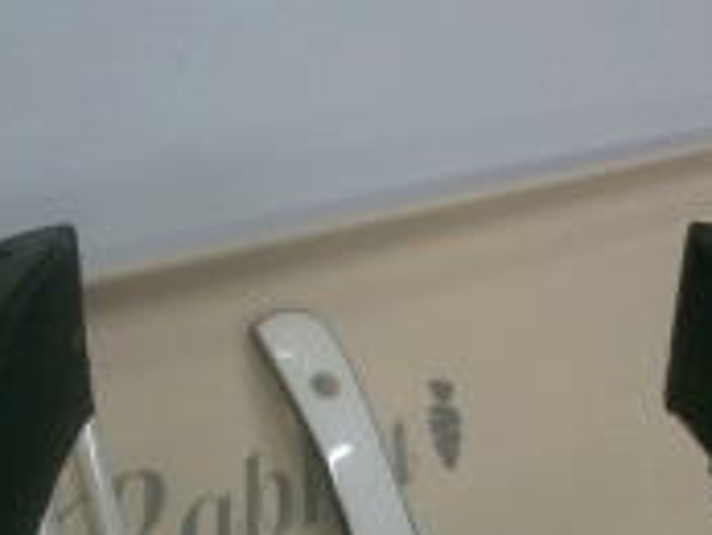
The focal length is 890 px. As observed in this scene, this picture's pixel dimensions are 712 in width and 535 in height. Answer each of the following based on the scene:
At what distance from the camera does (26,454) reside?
0.262ft

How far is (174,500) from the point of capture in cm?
16.2

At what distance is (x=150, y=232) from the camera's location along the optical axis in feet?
0.609

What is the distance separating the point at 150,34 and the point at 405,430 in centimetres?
10.9

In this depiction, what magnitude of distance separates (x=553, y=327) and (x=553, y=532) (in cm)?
5.1

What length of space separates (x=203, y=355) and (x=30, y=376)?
0.096m

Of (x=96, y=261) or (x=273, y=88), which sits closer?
(x=96, y=261)

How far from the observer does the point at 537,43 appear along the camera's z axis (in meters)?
0.278

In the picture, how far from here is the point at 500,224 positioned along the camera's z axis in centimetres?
23.0

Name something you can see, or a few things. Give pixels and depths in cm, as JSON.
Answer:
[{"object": "glossy white ceramic soup spoon", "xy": [376, 524], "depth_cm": 17.3}]

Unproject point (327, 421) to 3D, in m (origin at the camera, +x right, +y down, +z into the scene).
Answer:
(-0.006, 0.031, 0.180)

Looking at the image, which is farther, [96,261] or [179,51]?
[179,51]

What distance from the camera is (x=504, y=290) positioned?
0.223 m

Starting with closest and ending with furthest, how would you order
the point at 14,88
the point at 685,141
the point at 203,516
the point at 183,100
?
the point at 203,516 < the point at 14,88 < the point at 183,100 < the point at 685,141

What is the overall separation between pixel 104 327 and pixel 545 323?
11.1 centimetres

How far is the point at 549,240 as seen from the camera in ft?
0.781

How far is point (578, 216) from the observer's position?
0.812 feet

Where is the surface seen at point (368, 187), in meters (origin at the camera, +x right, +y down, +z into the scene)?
(0.003, -0.020, 0.221)
